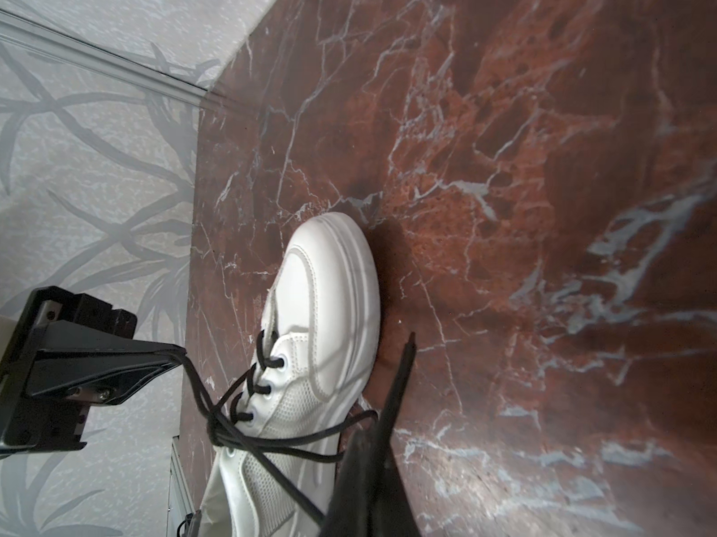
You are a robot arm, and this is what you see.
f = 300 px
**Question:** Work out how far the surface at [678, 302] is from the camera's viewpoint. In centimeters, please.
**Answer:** 9.0 cm

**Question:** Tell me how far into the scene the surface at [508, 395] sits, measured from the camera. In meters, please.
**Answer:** 0.128 m

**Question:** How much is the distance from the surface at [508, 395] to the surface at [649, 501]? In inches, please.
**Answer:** 1.9 in

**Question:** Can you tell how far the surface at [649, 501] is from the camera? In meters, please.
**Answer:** 0.093 m

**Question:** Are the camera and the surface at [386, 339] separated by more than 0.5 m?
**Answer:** No

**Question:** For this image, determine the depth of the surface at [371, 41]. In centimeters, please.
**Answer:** 20.8 cm

